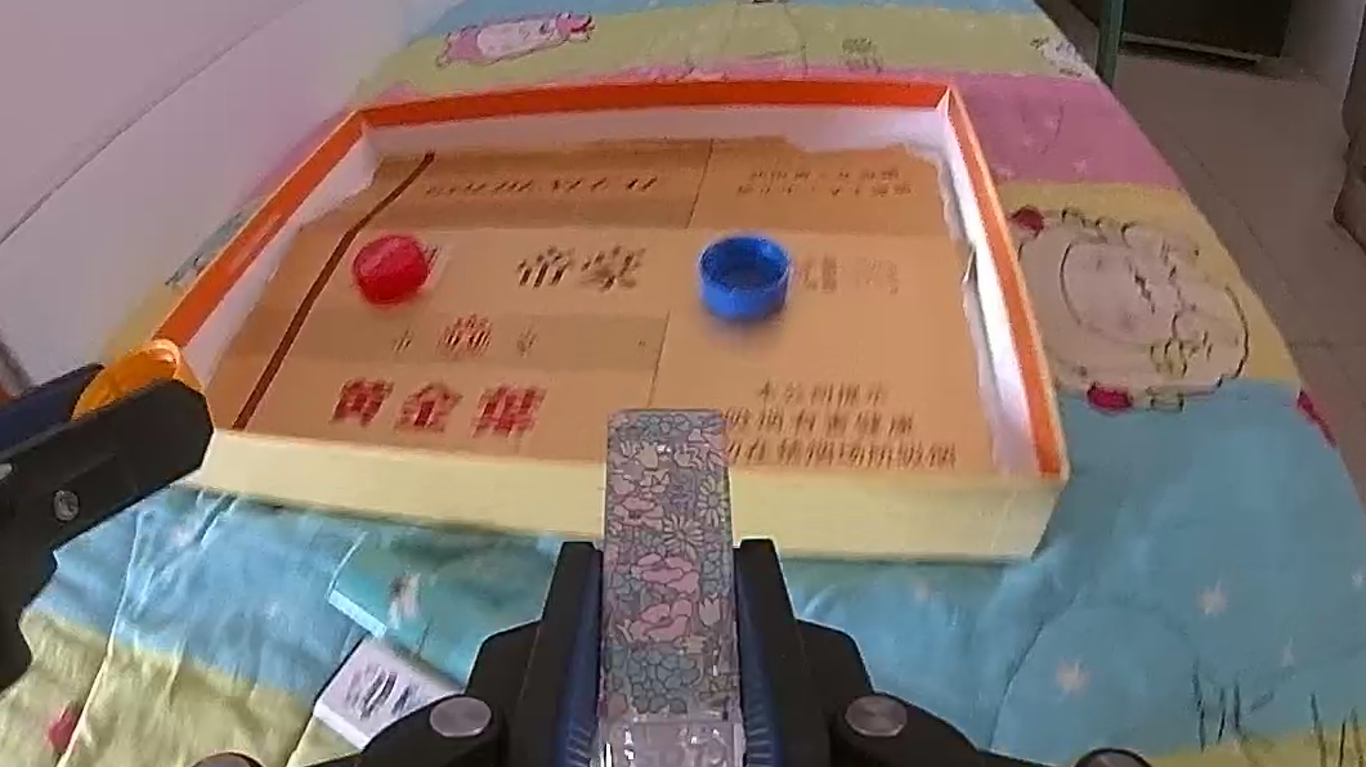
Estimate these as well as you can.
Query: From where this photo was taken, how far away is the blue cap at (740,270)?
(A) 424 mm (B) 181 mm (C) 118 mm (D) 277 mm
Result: D
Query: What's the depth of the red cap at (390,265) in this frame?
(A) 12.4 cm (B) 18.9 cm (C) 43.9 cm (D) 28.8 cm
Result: D
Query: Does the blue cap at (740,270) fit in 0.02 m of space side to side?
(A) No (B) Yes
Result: A
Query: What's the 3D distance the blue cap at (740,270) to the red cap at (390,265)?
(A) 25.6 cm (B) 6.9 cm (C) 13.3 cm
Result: C
